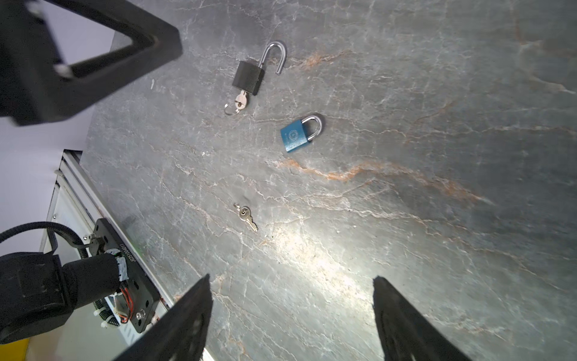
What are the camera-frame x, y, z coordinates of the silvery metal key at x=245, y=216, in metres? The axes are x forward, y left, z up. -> (0.237, 0.054, -0.046)
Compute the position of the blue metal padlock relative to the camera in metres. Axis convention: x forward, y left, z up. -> (0.202, -0.002, 0.036)
